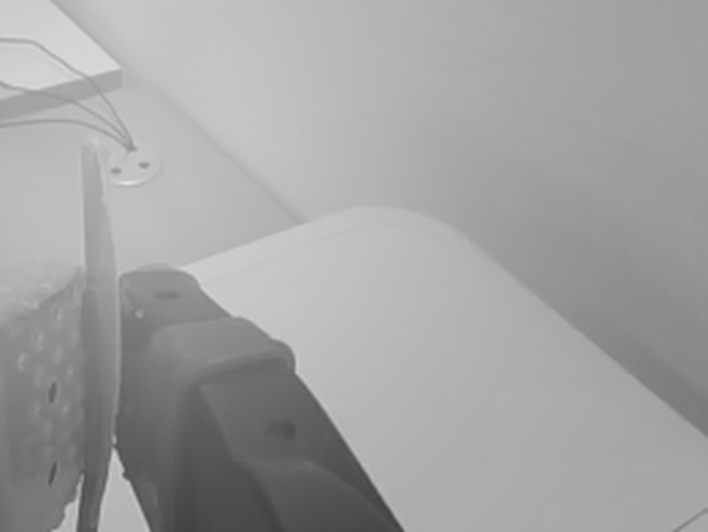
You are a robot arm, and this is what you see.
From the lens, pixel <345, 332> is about 605 mm away.
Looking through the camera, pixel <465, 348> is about 615 mm away.
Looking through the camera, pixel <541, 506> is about 543 mm away.
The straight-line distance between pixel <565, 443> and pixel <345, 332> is 131 mm.
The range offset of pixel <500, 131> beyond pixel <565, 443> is 224 mm.
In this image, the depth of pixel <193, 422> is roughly 100 mm.
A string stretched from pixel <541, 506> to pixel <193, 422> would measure 467 mm.
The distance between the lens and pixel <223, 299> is 603 mm.
